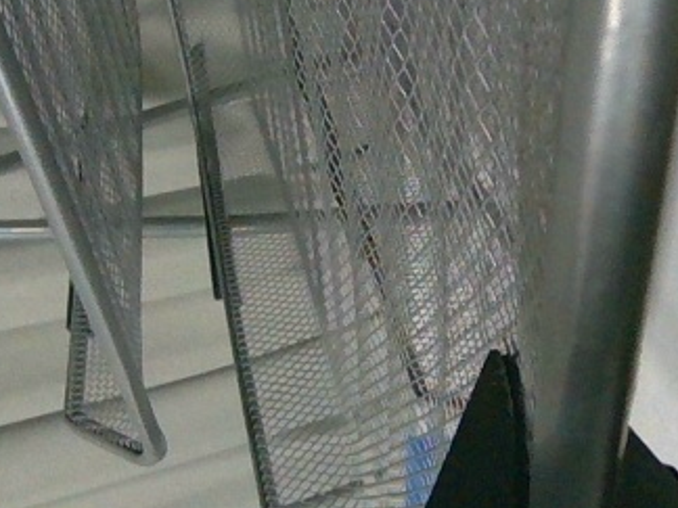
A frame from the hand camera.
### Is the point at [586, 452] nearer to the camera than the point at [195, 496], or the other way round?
the point at [586, 452]

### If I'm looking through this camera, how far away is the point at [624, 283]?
approx. 2.5 inches

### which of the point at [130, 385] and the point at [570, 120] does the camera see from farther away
the point at [130, 385]

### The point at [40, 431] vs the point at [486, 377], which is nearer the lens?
the point at [486, 377]

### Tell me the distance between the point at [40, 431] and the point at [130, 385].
approx. 18.6 inches

